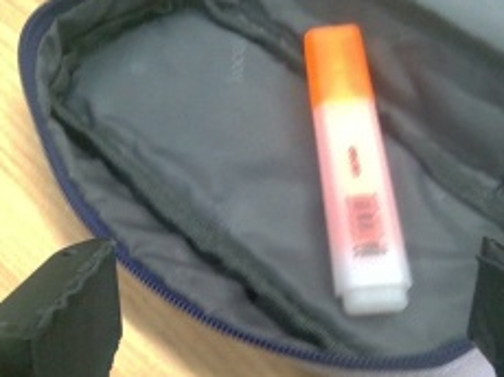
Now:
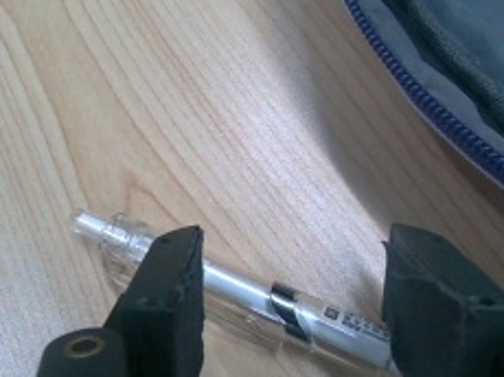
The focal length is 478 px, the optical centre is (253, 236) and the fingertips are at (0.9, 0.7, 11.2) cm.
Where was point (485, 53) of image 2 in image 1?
[188, 201]
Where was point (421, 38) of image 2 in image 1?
[141, 200]
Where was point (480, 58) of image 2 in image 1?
[185, 205]
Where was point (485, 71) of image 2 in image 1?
[189, 214]
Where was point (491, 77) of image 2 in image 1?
[194, 218]
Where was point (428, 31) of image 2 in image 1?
[146, 197]
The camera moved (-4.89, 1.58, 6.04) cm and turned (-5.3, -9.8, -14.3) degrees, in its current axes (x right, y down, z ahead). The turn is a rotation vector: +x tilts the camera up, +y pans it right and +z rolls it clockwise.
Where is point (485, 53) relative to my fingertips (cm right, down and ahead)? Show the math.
Same point in image 1: (188, 201)
Lens distortion: small
Without the rotation = (188, 201) rotated by (5.3, 9.8, 14.3) degrees = (285, 152)
Disparity in x = 285 - 485 = -200 px
Pixels from centre = 285 - 253 = 32 px
Depth = (focal length · move right - pixels from centre · move ahead) / disparity = (478 · (-4.89) - 32 · 6.04) / (-200) = (-2337.42 - 193.28) / (-200) = -2530.7 / (-200) = 12.7 cm
Right of the camera = (x - centre x) · depth / focal length = (485 - 253) · 12.7 / 478 = 6.2 cm
Down from the camera = (y - centre y) · depth / focal length = (53 - 236) · 12.7 / 478 = -4.9 cm
Offset = (right, down, depth) - fingertips = (6.2, -4.9, 12.7) - (0.9, 0.7, 11.2) = (5.3, -5.6, 1.5) cm
Between the fingers? no
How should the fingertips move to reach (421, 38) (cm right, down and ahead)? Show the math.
Same point in image 1: (141, 200)
Lens distortion: small
Without the rotation = (141, 200) rotated by (5.3, 9.8, 14.3) degrees = (241, 140)
Disparity in x = 241 - 421 = -180 px
Pixels from centre = 241 - 253 = -12 px
Depth = (focal length · move right - pixels from centre · move ahead) / disparity = (478 · (-4.89) - (-12) · 6.04) / (-180) = (-2337.42 - (-72.48)) / (-180) = -2264.94 / (-180) = 12.6 cm
Right of the camera = (x - centre x) · depth / focal length = (421 - 253) · 12.6 / 478 = 4.4 cm
Down from the camera = (y - centre y) · depth / focal length = (38 - 236) · 12.6 / 478 = -5.2 cm
Offset = (right, down, depth) - fingertips = (4.4, -5.2, 12.6) - (0.9, 0.7, 11.2) = (3.5, -5.9, 1.4) cm
Between the fingers? no
